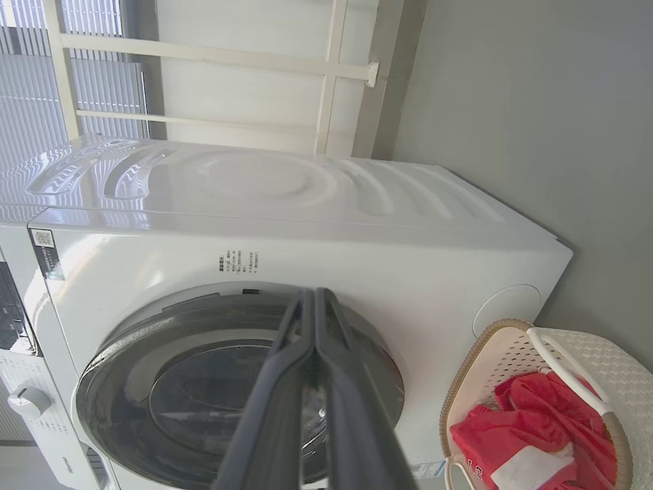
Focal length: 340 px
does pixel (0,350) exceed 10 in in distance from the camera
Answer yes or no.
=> yes
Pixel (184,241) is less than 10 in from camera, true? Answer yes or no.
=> no
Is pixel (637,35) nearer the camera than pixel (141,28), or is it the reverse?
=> pixel (637,35)
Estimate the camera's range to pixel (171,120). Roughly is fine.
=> approximately 40 in
